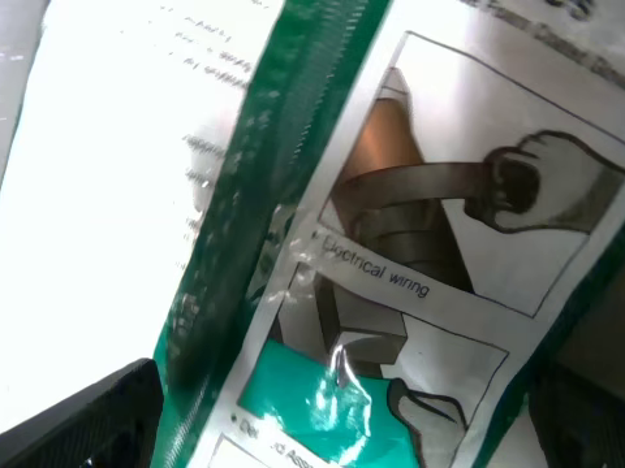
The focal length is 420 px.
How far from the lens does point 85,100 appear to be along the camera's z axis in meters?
0.109

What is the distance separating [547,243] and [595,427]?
0.122 feet

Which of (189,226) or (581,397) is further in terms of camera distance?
(189,226)

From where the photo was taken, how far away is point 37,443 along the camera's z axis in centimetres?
6.3

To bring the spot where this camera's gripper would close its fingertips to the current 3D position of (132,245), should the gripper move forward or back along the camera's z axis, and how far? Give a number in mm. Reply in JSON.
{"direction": "forward", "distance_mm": 18}

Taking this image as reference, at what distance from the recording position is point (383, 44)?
0.090 m

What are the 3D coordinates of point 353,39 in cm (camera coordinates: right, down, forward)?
(0.9, -4.2, 9.1)

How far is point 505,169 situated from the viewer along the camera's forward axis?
8.8cm

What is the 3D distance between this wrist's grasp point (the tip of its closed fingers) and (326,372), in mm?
7

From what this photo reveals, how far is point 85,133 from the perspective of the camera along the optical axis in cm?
11.1

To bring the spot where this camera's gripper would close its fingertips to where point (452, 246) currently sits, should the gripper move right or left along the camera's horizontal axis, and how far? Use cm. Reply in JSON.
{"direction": "right", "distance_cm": 2.5}

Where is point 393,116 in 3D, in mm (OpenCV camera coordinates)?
(18, -26, 91)

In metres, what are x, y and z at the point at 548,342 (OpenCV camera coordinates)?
(0.054, 0.025, 0.092)

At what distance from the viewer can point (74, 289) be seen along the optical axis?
0.391 ft

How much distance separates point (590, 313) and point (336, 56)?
8.0 cm

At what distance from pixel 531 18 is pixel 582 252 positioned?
1.99 inches

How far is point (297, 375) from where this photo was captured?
104mm

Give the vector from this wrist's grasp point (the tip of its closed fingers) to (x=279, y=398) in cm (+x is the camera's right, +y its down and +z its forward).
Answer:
(-1.4, 0.7, 1.1)

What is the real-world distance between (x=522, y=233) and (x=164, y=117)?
0.287ft

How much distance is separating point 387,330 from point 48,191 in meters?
0.095

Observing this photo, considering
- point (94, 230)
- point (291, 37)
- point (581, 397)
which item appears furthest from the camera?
point (94, 230)

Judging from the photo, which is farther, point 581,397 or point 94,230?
point 94,230

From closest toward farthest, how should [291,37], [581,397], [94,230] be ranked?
[581,397], [291,37], [94,230]

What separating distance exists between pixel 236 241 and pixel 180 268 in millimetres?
18

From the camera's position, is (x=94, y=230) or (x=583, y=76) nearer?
(x=583, y=76)

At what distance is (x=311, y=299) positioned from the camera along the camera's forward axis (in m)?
0.101

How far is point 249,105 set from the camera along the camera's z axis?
98 mm
